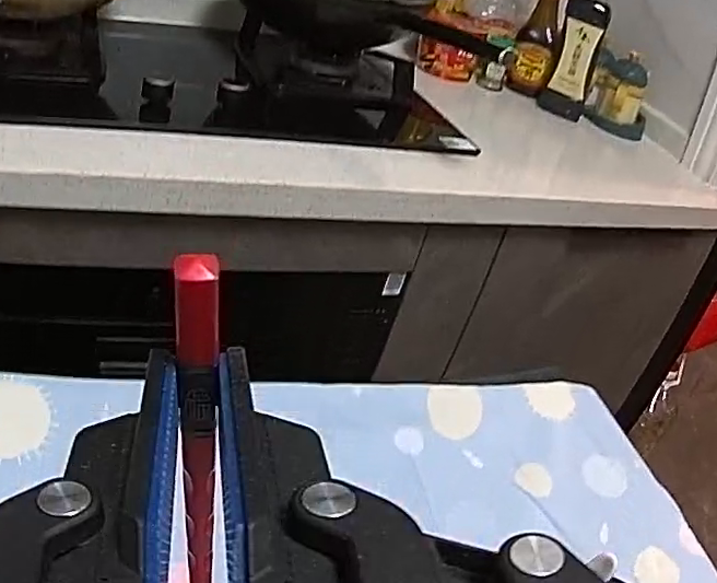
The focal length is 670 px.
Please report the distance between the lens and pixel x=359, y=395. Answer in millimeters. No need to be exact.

512

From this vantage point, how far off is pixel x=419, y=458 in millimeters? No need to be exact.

504

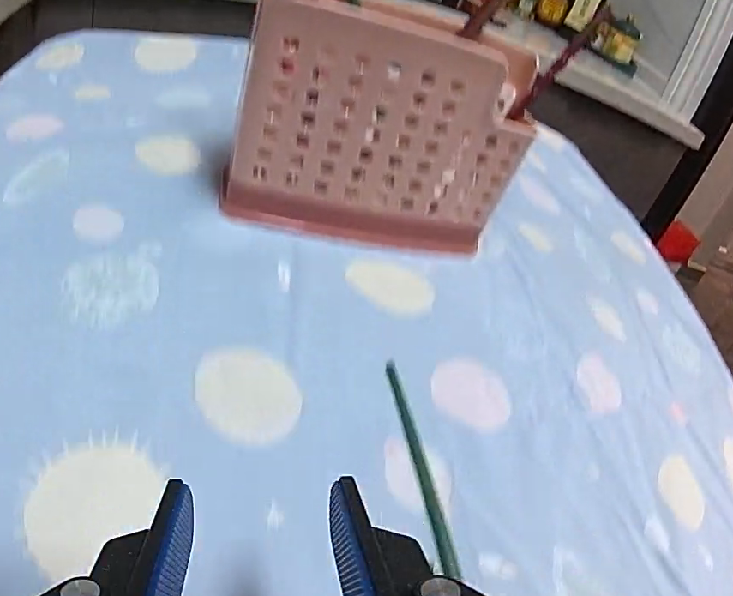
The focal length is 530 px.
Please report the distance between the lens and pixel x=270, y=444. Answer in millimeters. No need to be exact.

217

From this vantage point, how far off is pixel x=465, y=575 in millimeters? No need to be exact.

203

